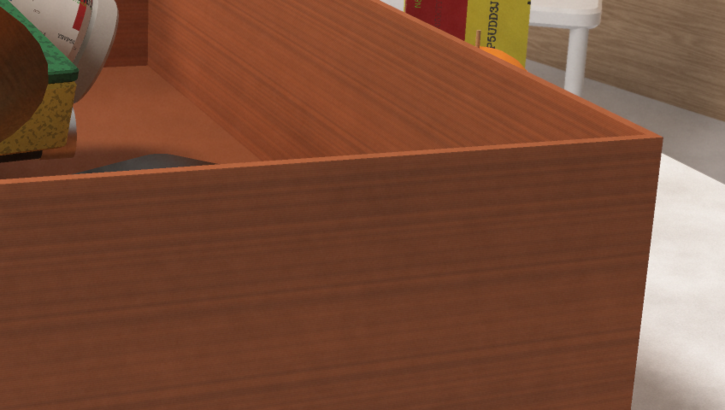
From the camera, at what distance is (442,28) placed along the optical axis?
3.055 ft

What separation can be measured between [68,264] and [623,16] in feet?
11.268

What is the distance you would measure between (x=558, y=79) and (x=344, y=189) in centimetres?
344.5

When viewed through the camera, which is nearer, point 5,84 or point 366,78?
point 5,84

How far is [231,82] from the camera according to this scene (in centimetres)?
90.3

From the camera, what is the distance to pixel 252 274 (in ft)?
1.536

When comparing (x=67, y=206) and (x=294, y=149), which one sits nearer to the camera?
(x=67, y=206)

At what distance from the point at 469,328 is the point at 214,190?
103mm

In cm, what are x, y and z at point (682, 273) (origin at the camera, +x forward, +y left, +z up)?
(73.9, -15.2, -3.3)

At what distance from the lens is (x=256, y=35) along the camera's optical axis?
2.810 feet

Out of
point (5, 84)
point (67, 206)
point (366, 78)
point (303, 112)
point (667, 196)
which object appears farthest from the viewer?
point (667, 196)

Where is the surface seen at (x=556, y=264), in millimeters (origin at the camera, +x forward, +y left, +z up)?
(512, -64, -20)

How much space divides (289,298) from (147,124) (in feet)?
1.530

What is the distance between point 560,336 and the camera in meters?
0.522

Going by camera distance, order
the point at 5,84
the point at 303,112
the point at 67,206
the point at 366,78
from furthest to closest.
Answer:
the point at 303,112 > the point at 366,78 > the point at 5,84 > the point at 67,206

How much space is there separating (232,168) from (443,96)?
21.2 centimetres

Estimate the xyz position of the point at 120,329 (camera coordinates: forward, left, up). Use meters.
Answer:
(0.456, 0.071, -0.036)

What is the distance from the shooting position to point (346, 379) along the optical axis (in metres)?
0.493

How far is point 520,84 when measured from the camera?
59.0cm

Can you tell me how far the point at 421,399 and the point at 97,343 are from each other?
11.2cm

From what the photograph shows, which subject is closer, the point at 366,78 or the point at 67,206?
the point at 67,206

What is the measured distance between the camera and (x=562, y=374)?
527mm

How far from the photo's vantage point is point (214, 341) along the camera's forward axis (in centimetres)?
47.0
